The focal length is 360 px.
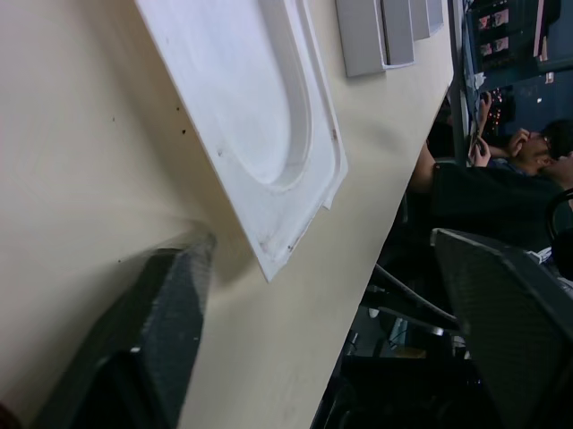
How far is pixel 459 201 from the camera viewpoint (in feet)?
2.947

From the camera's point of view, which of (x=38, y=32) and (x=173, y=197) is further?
(x=173, y=197)

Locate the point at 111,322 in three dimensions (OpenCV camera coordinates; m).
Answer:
(-0.030, 0.018, 0.061)

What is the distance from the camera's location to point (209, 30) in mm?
100

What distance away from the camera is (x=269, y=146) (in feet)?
0.418

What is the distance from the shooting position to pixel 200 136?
9.0cm

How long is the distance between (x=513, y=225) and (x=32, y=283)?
3.419ft

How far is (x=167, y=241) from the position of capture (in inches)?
3.67

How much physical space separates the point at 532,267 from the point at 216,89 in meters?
0.090

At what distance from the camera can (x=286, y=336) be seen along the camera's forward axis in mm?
139

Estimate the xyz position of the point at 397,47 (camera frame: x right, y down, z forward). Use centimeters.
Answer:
(7.9, -11.9, 24.4)

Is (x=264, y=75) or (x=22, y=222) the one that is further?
(x=264, y=75)

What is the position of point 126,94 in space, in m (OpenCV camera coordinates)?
(-0.037, -0.029, 0.082)

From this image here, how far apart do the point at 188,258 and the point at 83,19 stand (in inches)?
2.25

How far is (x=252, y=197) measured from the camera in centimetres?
10.6

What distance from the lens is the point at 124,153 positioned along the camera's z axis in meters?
0.083

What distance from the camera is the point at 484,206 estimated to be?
892 millimetres

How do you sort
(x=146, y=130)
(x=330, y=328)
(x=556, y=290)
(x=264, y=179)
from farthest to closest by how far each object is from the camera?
1. (x=330, y=328)
2. (x=264, y=179)
3. (x=146, y=130)
4. (x=556, y=290)

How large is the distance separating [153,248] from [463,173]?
974 millimetres

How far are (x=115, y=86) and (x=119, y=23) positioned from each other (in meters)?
0.015

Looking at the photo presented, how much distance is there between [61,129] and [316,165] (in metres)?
0.096

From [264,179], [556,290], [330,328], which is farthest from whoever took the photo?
[330,328]

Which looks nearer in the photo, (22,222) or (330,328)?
(22,222)
